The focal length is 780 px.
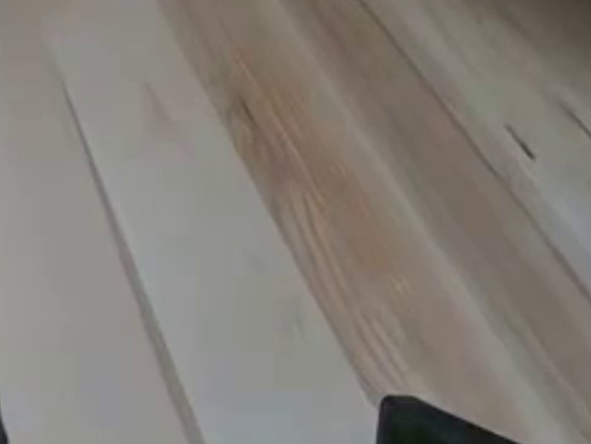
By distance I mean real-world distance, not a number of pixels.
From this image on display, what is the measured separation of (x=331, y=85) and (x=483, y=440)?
195 millimetres

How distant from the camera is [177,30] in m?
0.275

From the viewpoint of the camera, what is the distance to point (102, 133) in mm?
234

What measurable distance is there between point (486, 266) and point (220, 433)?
0.096 metres

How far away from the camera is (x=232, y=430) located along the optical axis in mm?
183

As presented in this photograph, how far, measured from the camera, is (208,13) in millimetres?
285

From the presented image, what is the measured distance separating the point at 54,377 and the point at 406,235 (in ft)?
0.363

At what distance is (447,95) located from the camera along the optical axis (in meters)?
0.284

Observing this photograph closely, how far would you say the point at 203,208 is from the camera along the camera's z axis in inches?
8.85

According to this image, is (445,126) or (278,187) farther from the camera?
(445,126)

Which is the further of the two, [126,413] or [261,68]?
[261,68]

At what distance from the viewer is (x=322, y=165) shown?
0.813 ft

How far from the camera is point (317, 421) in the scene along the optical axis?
0.624 ft

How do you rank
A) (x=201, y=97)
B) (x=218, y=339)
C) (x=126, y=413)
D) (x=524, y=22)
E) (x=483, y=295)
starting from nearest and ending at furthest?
(x=126, y=413) < (x=218, y=339) < (x=483, y=295) < (x=201, y=97) < (x=524, y=22)

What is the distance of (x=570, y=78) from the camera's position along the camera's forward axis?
0.305 metres

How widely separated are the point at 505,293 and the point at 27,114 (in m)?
0.148

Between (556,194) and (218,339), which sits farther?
(556,194)

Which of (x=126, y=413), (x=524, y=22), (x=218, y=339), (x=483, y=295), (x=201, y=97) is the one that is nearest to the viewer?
(x=126, y=413)

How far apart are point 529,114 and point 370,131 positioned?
5.9cm

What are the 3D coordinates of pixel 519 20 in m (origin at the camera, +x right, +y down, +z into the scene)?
(0.081, -0.074, 0.323)

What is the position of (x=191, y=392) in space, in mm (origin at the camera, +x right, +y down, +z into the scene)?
(-25, 41, 186)

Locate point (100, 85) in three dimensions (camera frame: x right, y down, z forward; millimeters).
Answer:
(-63, -44, 248)

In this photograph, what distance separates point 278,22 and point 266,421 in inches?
6.19
